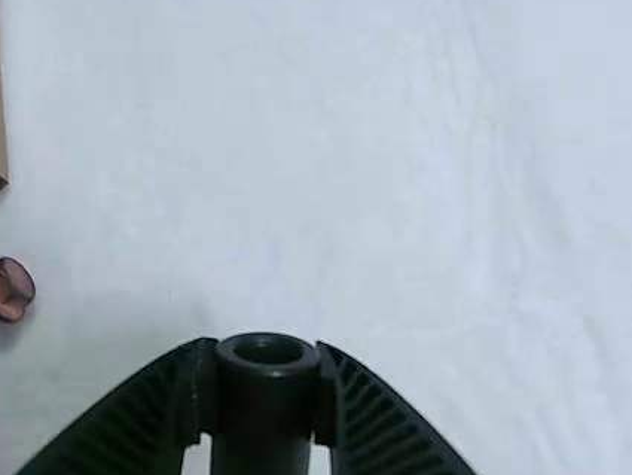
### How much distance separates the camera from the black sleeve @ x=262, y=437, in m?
0.121 m.

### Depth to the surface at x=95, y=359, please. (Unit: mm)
196 mm.

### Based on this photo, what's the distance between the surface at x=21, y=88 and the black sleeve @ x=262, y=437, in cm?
15.8 cm.

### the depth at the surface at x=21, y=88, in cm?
22.1 cm.

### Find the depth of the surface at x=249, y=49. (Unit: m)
0.217 m.

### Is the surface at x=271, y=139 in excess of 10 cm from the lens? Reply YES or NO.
YES.

